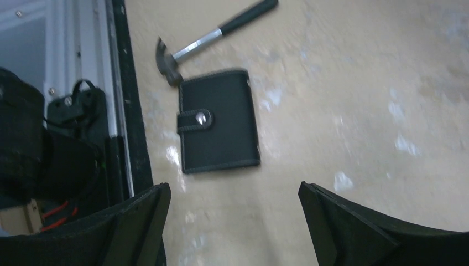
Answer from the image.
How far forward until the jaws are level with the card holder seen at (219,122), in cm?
~10.4 cm.
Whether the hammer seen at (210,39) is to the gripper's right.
No.
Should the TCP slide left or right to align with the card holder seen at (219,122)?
Left.
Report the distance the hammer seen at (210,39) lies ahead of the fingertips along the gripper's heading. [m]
~0.211 m.
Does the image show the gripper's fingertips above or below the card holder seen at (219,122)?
Below.
